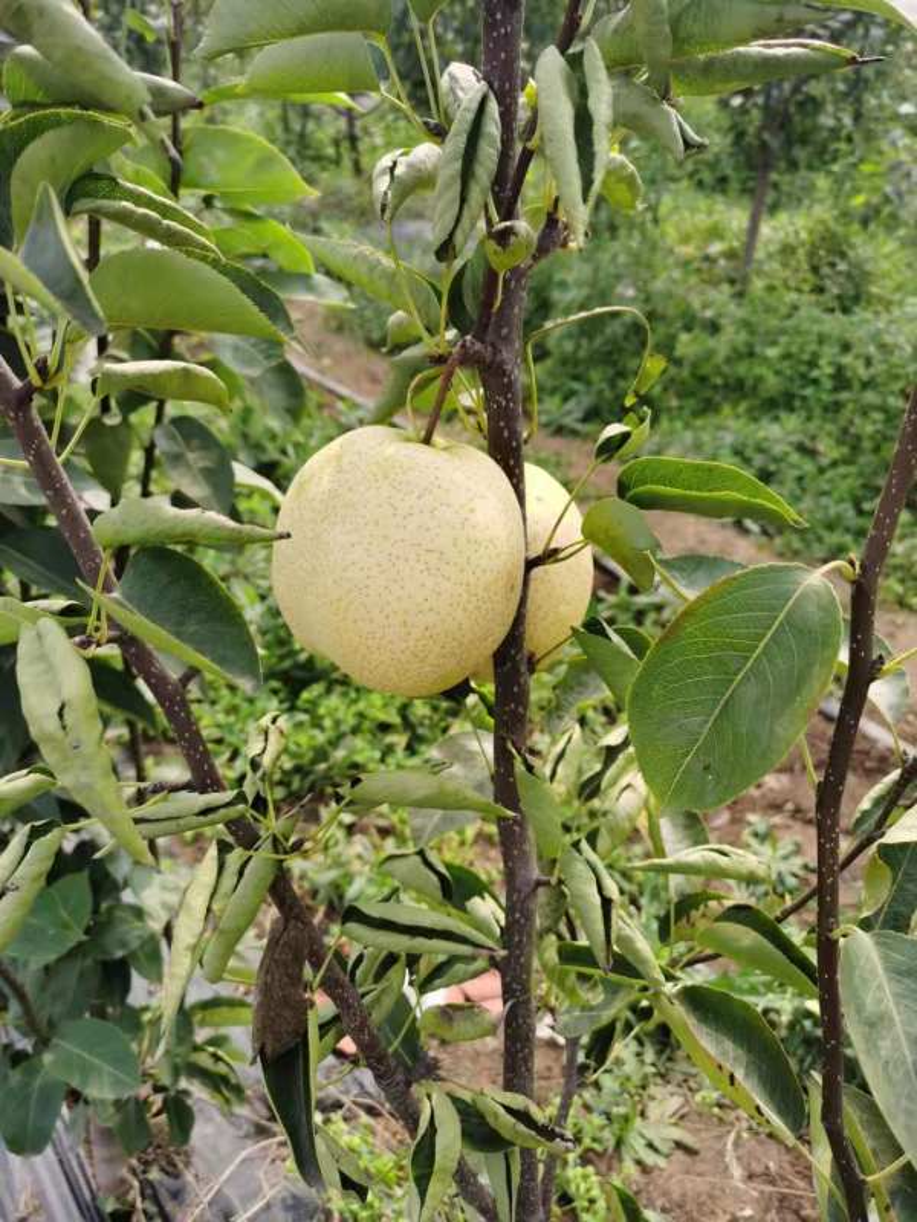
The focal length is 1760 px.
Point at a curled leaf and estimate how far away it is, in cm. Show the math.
Pixel: (466, 173)
Endpoints: (445, 261), (486, 86)
Span in pixels = √((486 − 445)² + (261 − 86)²) = 180 px
True span ≈ 5.5 cm
Distance from the camera = focal length × true span / span in pixels = 1760 × 5.5 / 180 = 53.8 cm
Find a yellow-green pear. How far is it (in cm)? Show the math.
Pixel: (401, 558)
Endpoints: (370, 426), (434, 692)
Span in pixels = √((434 − 370)² + (692 − 426)²) = 274 px
True span ≈ 9.7 cm
Distance from the camera = focal length × true span / span in pixels = 1760 × 9.7 / 274 = 62.3 cm
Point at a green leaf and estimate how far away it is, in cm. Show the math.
Pixel: (732, 683)
Endpoints: (656, 793), (812, 573)
Span in pixels = √((812 − 656)² + (793 − 573)²) = 270 px
True span ≈ 8.7 cm
Distance from the camera = focal length × true span / span in pixels = 1760 × 8.7 / 270 = 56.7 cm
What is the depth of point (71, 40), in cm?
52.2
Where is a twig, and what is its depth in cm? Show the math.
Pixel: (561, 1120)
Endpoints: (544, 1215), (576, 1039)
Span in pixels = √((576 − 544)² + (1215 − 1039)²) = 179 px
True span ≈ 8.7 cm
Distance from the camera = focal length × true span / span in pixels = 1760 × 8.7 / 179 = 85.5 cm
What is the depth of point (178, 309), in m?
0.57
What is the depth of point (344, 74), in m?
0.59
